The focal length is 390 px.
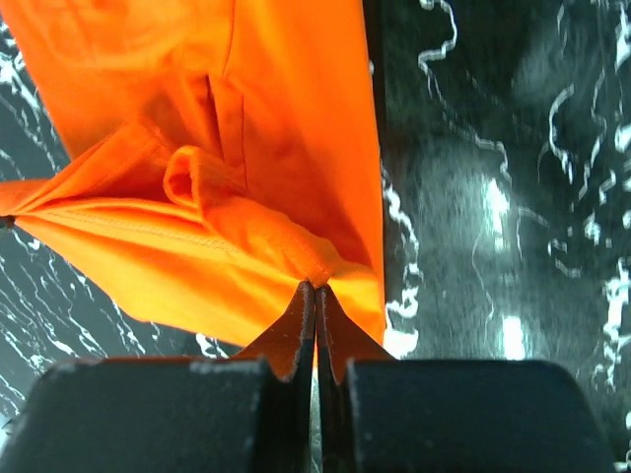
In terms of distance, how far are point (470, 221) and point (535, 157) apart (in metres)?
0.043

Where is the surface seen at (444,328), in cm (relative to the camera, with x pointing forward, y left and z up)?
(24.0, -7.8, -5.5)

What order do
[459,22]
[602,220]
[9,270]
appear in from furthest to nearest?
[9,270] → [602,220] → [459,22]

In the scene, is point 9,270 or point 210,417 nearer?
point 210,417

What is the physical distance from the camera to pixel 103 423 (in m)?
0.031

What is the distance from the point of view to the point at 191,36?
0.559 feet

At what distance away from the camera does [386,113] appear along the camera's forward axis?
7.22 inches

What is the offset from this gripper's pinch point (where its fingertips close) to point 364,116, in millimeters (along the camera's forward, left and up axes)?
(27, -22, 76)

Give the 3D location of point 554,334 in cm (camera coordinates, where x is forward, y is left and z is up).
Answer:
(21.7, -13.3, -5.3)

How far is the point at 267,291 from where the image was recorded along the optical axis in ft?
0.724

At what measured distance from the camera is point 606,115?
155 mm

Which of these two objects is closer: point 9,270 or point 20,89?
point 20,89

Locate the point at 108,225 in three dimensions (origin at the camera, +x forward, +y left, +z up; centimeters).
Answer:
(20.1, 11.0, 0.8)

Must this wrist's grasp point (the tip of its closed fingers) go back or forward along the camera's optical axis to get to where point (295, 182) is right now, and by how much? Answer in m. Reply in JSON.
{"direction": "forward", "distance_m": 0.051}

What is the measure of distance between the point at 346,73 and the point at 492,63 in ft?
0.199

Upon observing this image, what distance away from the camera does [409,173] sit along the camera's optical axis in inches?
7.70

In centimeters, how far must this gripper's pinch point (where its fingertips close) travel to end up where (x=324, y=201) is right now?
6.4

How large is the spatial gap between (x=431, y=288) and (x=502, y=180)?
7.5 cm

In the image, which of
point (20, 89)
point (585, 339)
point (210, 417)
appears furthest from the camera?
point (20, 89)

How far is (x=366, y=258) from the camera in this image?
0.689ft

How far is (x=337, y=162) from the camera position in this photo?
0.617ft

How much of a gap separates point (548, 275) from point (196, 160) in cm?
18.5

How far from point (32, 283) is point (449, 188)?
40.2 cm

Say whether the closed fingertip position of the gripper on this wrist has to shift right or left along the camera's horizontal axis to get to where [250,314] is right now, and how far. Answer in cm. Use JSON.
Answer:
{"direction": "left", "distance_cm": 4.0}

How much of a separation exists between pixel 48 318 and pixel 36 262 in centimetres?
8.5

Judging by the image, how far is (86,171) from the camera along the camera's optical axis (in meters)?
0.192

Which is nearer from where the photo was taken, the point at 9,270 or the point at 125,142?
the point at 125,142
